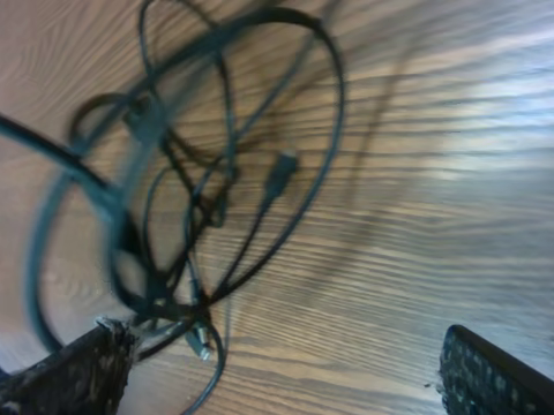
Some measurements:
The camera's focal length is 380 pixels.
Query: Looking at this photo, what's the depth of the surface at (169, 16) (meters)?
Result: 0.271 meters
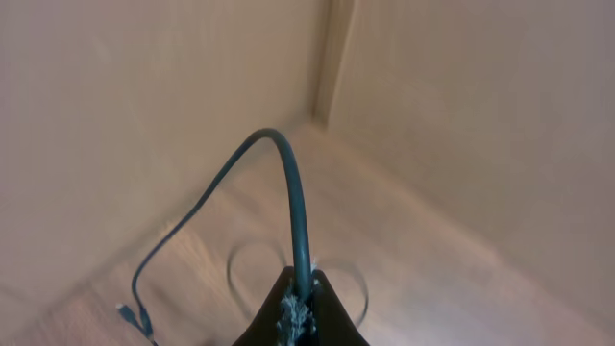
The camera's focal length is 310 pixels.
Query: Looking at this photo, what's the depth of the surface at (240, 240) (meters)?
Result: 0.573 meters
